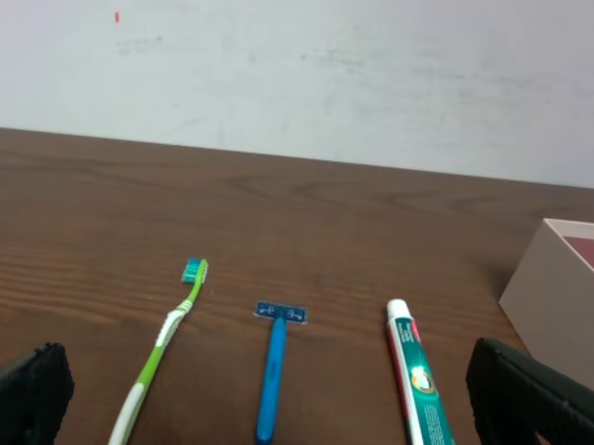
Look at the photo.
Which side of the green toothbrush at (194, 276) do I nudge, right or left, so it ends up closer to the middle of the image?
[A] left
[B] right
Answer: [A] left
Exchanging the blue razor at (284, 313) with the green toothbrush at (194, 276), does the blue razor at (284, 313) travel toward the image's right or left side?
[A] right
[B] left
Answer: [B] left
